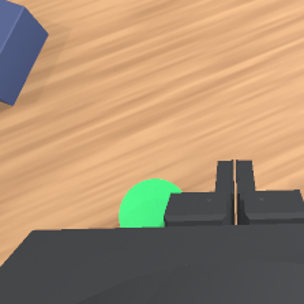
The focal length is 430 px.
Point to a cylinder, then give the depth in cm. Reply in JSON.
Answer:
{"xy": [146, 203], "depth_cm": 15.8}

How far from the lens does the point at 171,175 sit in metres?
0.22

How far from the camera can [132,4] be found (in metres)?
0.23

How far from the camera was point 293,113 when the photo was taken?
213mm

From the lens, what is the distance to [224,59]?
0.727 feet

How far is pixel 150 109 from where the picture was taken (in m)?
0.22
